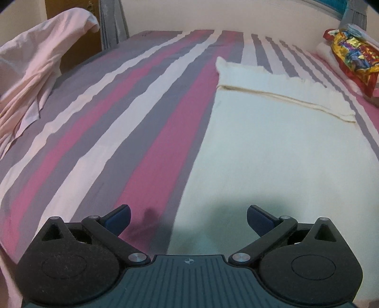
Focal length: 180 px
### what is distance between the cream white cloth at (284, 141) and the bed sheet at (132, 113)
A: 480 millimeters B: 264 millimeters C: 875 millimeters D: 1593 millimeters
B

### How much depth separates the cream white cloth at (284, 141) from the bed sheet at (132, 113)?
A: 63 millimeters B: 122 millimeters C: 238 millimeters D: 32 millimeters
A

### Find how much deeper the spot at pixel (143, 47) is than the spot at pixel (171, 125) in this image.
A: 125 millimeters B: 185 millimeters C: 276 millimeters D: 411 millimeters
D

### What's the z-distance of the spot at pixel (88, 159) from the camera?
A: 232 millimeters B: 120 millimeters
A

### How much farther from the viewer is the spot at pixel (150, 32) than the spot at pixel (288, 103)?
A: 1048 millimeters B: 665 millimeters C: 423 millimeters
B

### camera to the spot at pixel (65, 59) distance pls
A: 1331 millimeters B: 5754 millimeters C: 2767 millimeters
A

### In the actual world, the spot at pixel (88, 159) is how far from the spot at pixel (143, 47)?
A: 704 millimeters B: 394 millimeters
A

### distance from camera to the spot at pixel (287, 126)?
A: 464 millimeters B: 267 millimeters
B

